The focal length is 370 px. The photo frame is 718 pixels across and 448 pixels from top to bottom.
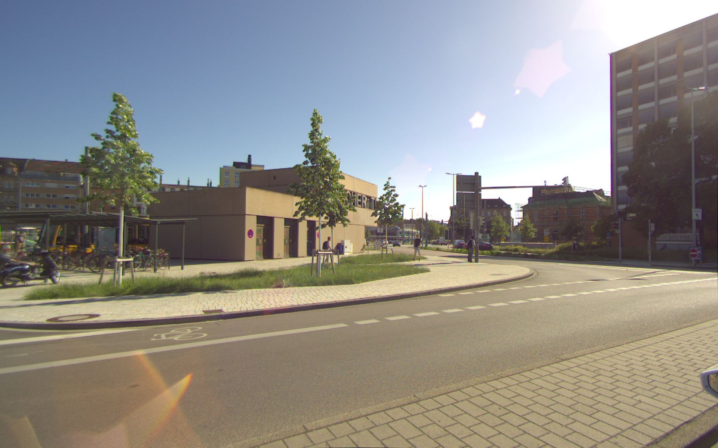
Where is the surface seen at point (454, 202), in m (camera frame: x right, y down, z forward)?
(6.67, -1.66, 26.47)

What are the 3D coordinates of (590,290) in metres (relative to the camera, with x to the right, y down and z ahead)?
(6.28, 1.68, 10.12)

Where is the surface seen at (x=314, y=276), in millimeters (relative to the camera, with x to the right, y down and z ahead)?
(-1563, 1578, 12200)

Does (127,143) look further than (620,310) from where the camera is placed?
Yes

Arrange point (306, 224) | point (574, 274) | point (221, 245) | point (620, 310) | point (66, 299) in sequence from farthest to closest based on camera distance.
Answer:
point (306, 224) > point (221, 245) > point (574, 274) > point (66, 299) > point (620, 310)

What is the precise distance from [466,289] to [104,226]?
23.6 m

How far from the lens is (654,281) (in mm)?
12378

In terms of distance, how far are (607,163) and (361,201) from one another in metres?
61.0

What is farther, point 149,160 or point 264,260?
point 264,260

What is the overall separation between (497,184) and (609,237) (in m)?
48.5

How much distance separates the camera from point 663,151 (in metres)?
42.6

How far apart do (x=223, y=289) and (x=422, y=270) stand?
9062mm

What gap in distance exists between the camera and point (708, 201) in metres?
38.0

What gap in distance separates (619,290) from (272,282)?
32.5 ft

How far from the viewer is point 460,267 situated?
60.1 ft

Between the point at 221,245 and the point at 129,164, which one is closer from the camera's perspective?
the point at 129,164

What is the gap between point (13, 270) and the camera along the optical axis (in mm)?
12008

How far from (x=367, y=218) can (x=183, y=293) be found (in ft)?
104

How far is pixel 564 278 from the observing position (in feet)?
43.7

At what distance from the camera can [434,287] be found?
10.5 meters

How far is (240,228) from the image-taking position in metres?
23.2

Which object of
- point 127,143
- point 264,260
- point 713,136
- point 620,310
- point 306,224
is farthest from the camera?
point 713,136

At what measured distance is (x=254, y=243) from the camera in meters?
24.6
